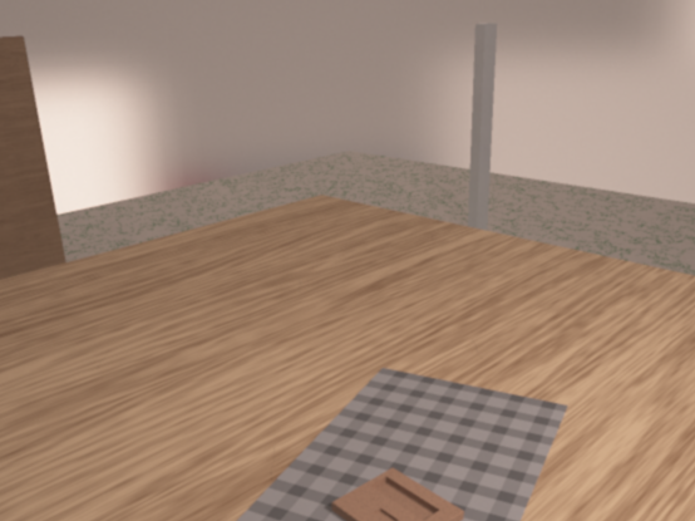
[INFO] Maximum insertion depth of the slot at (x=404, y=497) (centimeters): 0.6 cm
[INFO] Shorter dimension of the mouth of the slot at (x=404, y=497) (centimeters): 1.9 cm
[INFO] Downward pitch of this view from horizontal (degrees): 19 deg
